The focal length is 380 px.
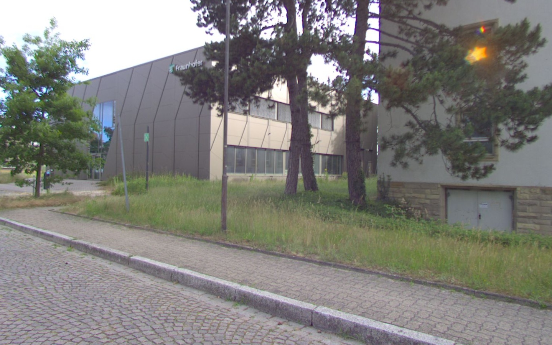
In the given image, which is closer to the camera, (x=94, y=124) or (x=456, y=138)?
(x=456, y=138)

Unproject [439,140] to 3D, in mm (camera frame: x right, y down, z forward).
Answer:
(4217, -821, 10456)

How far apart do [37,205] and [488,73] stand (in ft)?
50.1

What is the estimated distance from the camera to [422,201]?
1807cm

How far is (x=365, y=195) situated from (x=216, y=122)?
1385 centimetres

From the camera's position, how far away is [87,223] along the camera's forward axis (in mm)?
9612

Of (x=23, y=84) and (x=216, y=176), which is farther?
(x=216, y=176)

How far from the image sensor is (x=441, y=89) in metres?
9.43

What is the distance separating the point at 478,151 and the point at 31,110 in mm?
14978

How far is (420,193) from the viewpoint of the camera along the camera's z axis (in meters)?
18.2

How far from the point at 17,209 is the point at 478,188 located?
17.9 meters

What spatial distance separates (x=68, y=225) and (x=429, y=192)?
1483cm

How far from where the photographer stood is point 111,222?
954 cm

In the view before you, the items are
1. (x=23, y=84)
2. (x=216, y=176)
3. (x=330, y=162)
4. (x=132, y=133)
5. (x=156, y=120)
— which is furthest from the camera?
(x=330, y=162)

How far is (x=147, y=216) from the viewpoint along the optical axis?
9.75 meters

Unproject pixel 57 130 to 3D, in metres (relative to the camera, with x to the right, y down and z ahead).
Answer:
(-8.77, -1.63, 14.54)

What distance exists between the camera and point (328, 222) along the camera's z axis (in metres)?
9.55

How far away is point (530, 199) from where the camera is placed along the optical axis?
52.1 ft

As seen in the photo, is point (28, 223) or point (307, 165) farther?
point (307, 165)

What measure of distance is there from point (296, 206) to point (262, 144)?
758 inches

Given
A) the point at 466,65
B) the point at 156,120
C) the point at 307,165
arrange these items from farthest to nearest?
1. the point at 156,120
2. the point at 307,165
3. the point at 466,65

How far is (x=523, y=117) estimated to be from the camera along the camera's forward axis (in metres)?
11.4

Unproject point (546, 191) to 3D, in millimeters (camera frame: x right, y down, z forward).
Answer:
(10083, 659, 15551)
